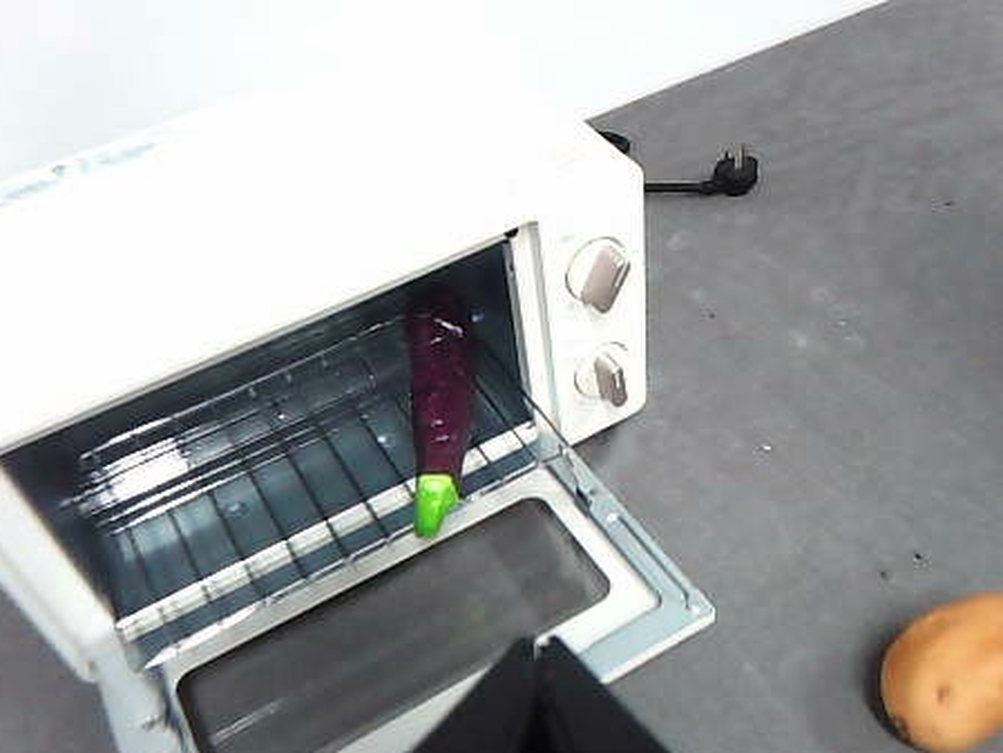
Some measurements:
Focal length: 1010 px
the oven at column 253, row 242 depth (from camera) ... 49.4cm
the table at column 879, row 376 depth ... 67.8cm
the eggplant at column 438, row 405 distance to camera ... 53.9cm
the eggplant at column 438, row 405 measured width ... 3.2cm
